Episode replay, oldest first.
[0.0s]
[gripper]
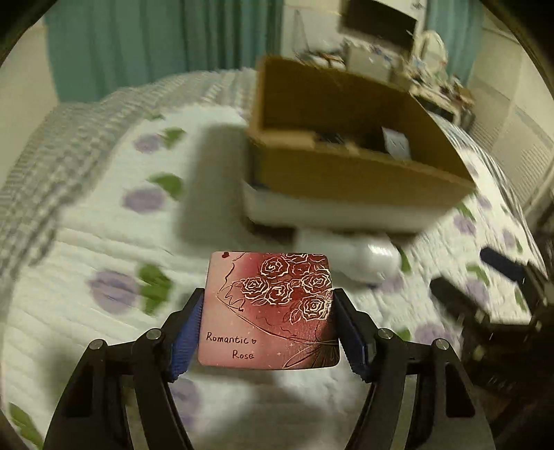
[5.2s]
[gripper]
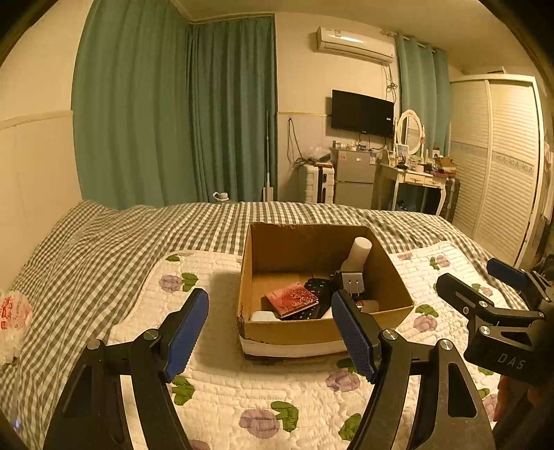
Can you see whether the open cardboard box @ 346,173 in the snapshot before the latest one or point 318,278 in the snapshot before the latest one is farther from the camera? Of the open cardboard box @ 346,173 in the snapshot before the latest one and point 318,278 in the snapshot before the latest one, the camera is farther from the open cardboard box @ 346,173 in the snapshot before the latest one.
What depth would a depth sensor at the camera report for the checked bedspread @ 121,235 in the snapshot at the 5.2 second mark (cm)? The depth at the checked bedspread @ 121,235 in the snapshot at the 5.2 second mark is 46.3 cm.
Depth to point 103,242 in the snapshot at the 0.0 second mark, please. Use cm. Point 103,242 in the snapshot at the 0.0 second mark is at a depth of 14.4 cm.
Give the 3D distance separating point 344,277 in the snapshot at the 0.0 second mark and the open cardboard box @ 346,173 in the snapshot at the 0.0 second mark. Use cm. The distance separating point 344,277 in the snapshot at the 0.0 second mark and the open cardboard box @ 346,173 in the snapshot at the 0.0 second mark is roughly 9.4 cm.
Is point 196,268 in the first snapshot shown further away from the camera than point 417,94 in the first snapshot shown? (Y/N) N
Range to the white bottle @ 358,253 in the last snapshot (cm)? The z-distance from the camera to the white bottle @ 358,253 in the last snapshot is 33.3 cm.
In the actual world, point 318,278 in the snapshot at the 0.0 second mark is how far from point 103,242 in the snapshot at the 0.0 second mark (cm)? The Euclidean distance from point 318,278 in the snapshot at the 0.0 second mark to point 103,242 in the snapshot at the 0.0 second mark measures 17.4 cm.
